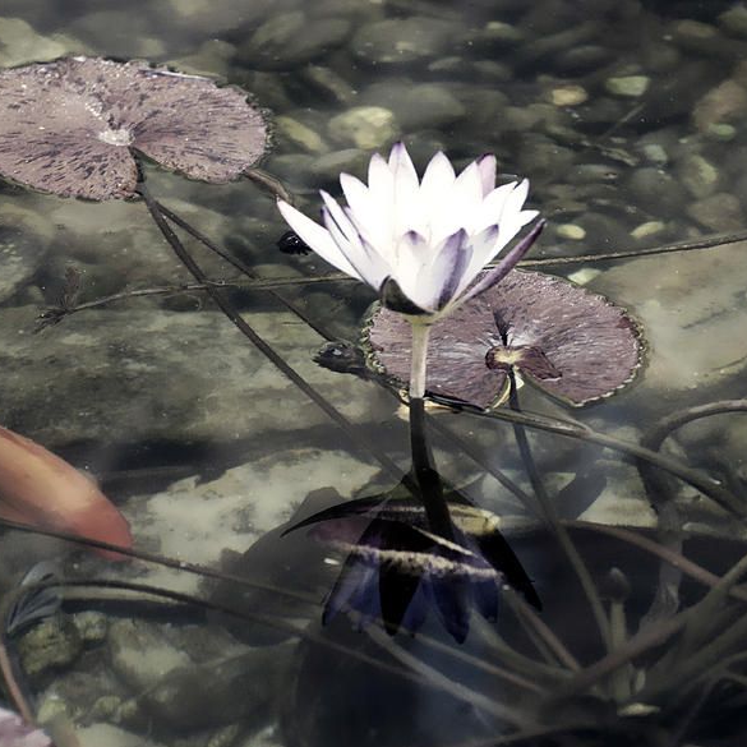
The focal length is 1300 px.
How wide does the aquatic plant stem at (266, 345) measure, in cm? To grasp the aquatic plant stem at (266, 345), the gripper must open about 0.7 cm.
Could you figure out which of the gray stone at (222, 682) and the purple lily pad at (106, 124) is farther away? Comparing how far the gray stone at (222, 682) and the purple lily pad at (106, 124) are from the camera, the farther is the purple lily pad.
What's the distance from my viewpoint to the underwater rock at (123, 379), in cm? The camera sees the underwater rock at (123, 379) at a depth of 101.3 cm.
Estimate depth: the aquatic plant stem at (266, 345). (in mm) The z-distance from the camera to the aquatic plant stem at (266, 345) is 993 mm.
